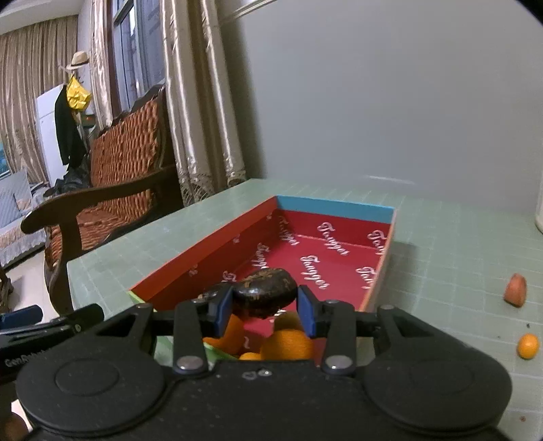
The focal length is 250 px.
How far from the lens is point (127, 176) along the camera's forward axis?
1021 mm

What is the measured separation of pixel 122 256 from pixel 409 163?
57.8 centimetres

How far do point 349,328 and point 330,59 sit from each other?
0.597m

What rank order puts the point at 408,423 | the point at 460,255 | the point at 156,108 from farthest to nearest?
the point at 156,108
the point at 460,255
the point at 408,423

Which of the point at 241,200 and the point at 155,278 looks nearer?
the point at 155,278

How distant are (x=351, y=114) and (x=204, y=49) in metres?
0.474

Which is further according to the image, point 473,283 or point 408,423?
point 473,283

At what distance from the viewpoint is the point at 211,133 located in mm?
701

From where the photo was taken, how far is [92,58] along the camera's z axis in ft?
4.438

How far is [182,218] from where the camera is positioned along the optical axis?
485 mm

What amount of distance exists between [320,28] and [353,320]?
63.7cm

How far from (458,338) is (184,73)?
2.623 ft

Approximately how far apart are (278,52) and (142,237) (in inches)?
22.20

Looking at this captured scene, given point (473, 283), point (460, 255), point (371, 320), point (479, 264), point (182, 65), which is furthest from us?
point (182, 65)

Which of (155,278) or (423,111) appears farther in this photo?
(423,111)

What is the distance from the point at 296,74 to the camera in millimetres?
547

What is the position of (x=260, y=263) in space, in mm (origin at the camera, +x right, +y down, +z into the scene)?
(-6, 40, 302)

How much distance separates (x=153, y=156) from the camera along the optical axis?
808mm

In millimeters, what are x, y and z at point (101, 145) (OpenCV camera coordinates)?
(-1171, -612, 1460)

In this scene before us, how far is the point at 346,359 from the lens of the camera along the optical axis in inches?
2.24

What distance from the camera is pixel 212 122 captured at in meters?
0.692

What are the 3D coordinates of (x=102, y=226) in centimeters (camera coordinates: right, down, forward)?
(-75.3, -1.7, 99.8)

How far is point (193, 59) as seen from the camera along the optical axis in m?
0.599
